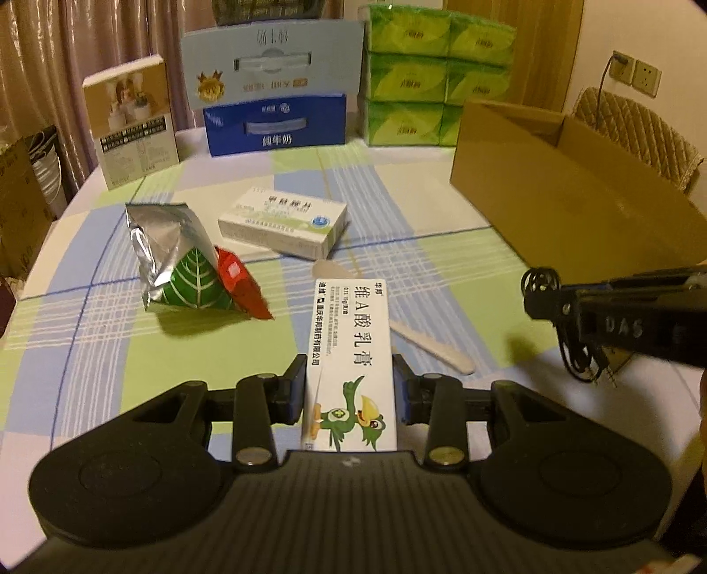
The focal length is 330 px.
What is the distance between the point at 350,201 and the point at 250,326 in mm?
209

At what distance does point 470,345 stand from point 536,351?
62 millimetres

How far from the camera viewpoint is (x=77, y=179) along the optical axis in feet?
3.570

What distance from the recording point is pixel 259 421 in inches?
2.97

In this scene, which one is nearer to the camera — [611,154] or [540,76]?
[611,154]

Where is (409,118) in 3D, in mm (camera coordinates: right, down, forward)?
(97, -272, 494)

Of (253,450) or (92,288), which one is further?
(92,288)

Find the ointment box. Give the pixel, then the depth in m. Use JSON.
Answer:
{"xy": [349, 353], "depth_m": 0.144}

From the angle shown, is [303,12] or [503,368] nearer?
[503,368]

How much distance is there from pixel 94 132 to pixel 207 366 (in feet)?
1.328

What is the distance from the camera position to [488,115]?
32.1 cm

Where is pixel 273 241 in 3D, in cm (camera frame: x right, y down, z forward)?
(-7.6, -4.0, 31.6)

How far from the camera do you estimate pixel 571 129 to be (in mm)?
397

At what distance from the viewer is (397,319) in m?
0.271

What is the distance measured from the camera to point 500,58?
42.8 cm

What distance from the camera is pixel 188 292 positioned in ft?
0.788

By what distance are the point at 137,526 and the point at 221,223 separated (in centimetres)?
32.1

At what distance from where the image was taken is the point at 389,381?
0.441 ft
